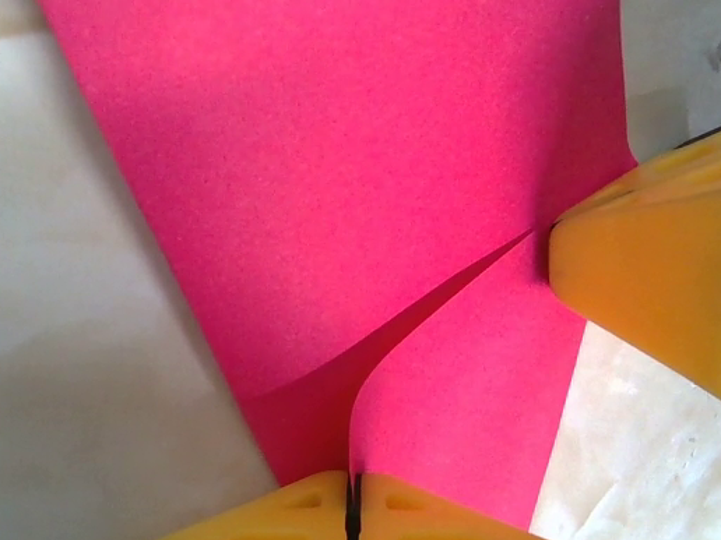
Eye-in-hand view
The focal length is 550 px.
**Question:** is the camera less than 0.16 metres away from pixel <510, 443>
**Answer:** yes

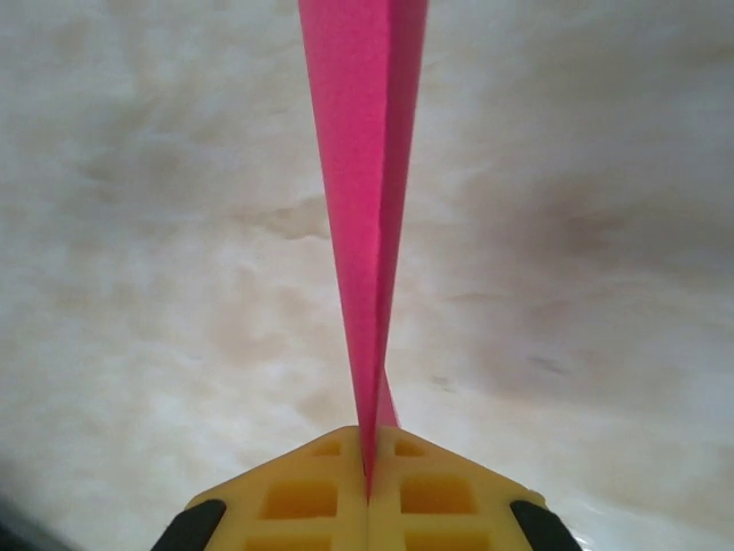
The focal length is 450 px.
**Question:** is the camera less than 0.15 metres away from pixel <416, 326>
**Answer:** no

